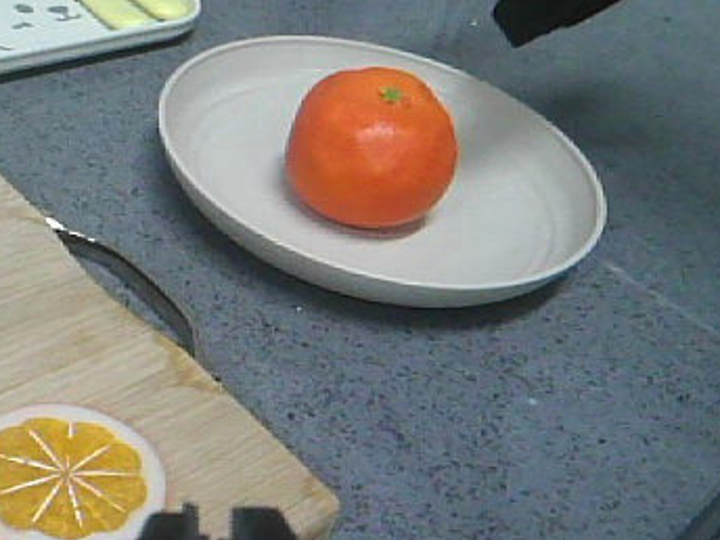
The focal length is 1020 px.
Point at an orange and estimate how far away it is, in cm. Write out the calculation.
Location: (371, 149)
Endpoints: (287, 147), (457, 147)
Apparent size = 457 - 287 = 170 px
Real size: about 7.1 cm
Depth = focal length * real size / apparent size = 1020 * 7.1 / 170 = 42.6 cm
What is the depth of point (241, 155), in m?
0.475
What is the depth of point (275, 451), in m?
0.321
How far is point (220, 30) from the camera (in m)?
0.577
